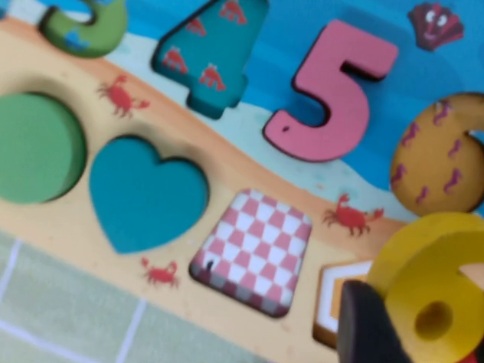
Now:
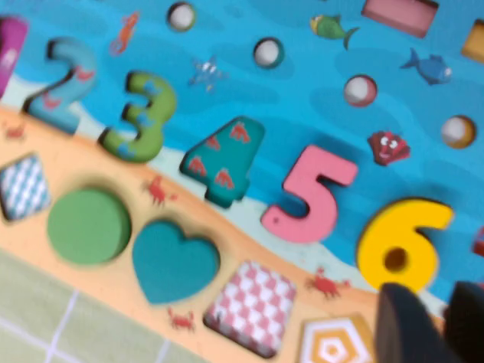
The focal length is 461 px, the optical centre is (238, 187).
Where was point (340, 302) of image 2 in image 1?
[369, 238]
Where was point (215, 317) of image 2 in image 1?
[205, 267]
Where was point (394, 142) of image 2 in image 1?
[442, 18]
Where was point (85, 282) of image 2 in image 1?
[27, 228]
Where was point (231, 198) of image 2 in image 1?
[223, 104]
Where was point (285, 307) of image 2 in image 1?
[296, 249]
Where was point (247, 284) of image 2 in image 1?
[246, 221]
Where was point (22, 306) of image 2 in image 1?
out of view
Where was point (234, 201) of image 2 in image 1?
[227, 108]
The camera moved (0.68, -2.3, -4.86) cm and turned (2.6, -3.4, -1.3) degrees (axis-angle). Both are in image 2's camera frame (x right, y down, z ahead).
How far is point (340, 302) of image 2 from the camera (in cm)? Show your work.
Same point in image 1: (369, 238)
Lens distortion: small
Corrected for the turn = (369, 238) rotated by (-2.6, 3.4, 1.3) degrees = (399, 264)
Parallax in x = 399 - 340 = 59 px
Pixels from centre = 399 - 238 = 161 px
Depth = (focal length · move right - pixels from centre · move ahead) / parallax = (461 · 0.68 - 161 · (-4.86)) / 59 = (313.48 - (-782.46)) / 59 = 1095.94 / 59 = 18.6 cm
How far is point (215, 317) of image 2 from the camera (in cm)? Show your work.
Same point in image 1: (205, 267)
Lens distortion: small
Corrected for the turn = (205, 267) rotated by (-2.6, 3.4, 1.3) degrees = (230, 288)
Parallax in y = 288 - 317 = -29 px
Pixels from centre = 288 - 187 = 101 px
Depth = (focal length · move down - pixels from centre · move ahead) / parallax = (461 · (-2.3) - 101 · (-4.86)) / (-29) = (-1060.3 - (-490.86)) / (-29) = -569.44 / (-29) = 19.6 cm
